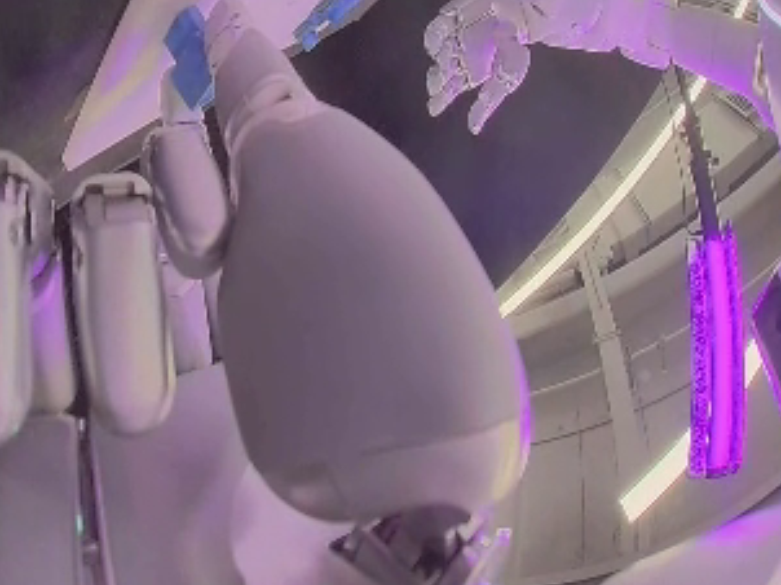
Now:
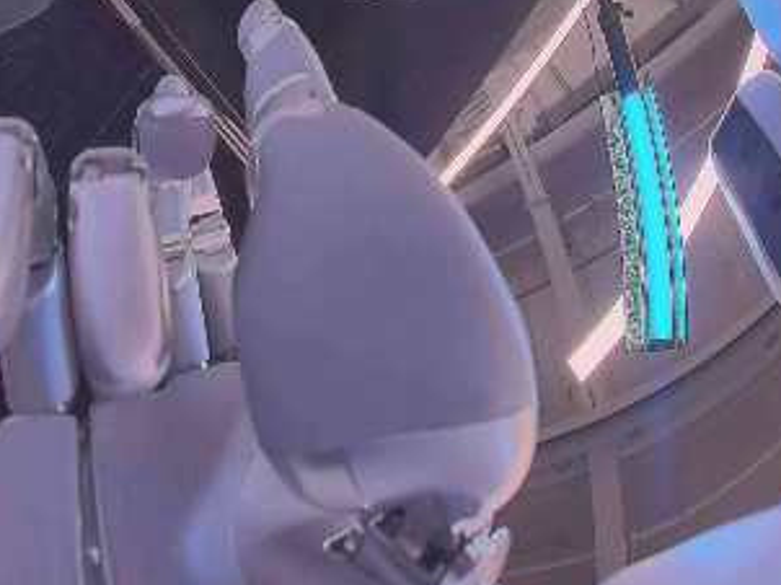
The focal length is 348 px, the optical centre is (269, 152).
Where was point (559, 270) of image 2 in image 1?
[621, 409]
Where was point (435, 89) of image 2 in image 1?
[526, 211]
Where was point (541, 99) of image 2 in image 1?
[619, 229]
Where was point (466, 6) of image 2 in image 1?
[562, 133]
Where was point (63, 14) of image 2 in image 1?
hidden
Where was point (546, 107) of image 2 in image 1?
[623, 237]
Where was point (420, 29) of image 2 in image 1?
[518, 151]
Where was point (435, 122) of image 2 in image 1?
[516, 248]
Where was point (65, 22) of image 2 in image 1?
hidden
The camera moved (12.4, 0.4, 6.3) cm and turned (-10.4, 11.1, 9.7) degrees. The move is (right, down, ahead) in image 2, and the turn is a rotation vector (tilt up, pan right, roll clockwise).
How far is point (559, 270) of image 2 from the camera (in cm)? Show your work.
Match in image 1: (621, 409)
Lens distortion: too large to triangulate
Estimated depth ~ 179.7 cm
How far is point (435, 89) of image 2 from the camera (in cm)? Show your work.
Match in image 1: (526, 211)
Lens distortion: too large to triangulate
Estimated depth ~ 127.3 cm
